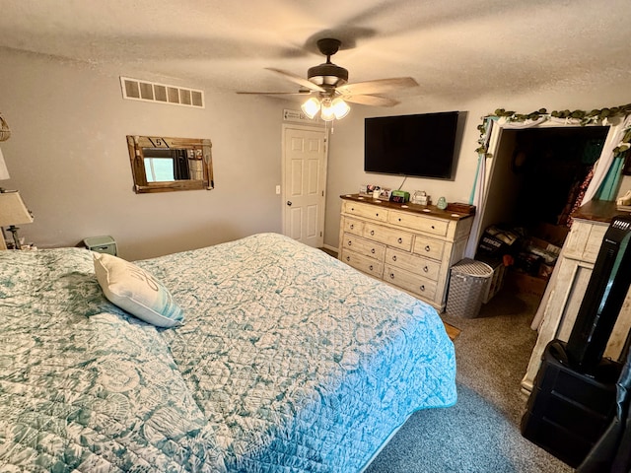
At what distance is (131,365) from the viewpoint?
3.21ft

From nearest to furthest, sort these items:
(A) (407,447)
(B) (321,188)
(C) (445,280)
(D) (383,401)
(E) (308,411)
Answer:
(E) (308,411), (D) (383,401), (A) (407,447), (C) (445,280), (B) (321,188)

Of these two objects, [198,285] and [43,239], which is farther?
[43,239]

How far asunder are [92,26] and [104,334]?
1766 mm

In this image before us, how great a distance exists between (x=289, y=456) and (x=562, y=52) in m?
2.56

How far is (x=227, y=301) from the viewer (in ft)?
5.43

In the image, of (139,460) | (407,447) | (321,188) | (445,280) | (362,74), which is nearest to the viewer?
(139,460)

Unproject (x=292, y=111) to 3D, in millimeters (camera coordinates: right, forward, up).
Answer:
(-324, 3805, 1745)

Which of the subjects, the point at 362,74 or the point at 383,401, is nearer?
the point at 383,401

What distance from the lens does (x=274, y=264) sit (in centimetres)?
207

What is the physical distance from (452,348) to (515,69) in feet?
6.66

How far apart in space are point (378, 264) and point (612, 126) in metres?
2.41

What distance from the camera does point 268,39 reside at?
1.68m

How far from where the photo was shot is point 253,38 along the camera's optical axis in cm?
167

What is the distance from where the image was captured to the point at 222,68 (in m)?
2.34

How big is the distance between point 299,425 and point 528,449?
5.26 feet

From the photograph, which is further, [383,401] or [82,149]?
[82,149]

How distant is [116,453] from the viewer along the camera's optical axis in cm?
72

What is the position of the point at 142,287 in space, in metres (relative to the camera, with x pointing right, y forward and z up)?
(-0.84, 1.31, -0.25)

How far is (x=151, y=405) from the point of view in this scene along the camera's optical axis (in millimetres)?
860

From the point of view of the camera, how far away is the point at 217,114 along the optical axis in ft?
10.5

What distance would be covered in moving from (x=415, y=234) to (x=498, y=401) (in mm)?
1660

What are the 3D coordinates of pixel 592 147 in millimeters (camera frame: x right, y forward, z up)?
(3391, 3334, 1094)
